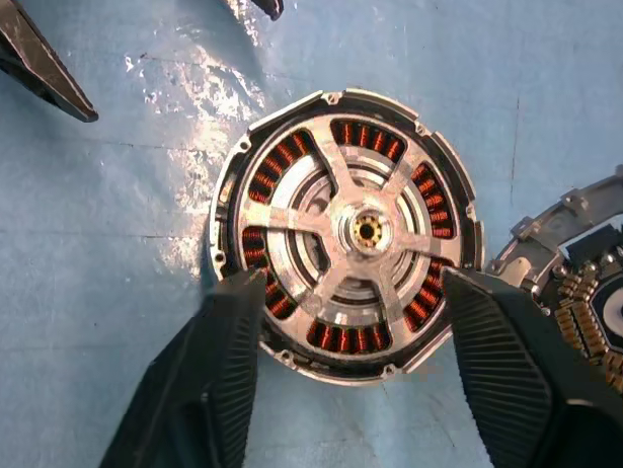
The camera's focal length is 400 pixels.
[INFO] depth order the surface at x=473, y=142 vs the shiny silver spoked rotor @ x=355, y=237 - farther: the surface at x=473, y=142
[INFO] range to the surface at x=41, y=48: 106 mm
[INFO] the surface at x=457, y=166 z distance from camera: 139 mm
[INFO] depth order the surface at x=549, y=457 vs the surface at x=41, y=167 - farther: the surface at x=41, y=167
